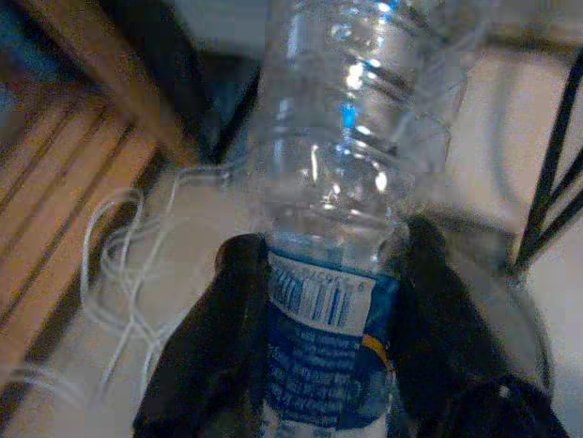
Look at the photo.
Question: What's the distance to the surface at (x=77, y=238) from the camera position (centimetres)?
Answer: 64.9 centimetres

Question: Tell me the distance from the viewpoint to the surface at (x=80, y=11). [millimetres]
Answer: 466 millimetres

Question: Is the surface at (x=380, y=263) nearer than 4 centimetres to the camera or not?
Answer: no

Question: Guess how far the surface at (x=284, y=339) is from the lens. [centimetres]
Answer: 7.4 centimetres

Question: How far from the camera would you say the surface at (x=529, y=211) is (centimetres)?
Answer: 52.3 centimetres

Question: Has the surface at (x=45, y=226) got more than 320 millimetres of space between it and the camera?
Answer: yes

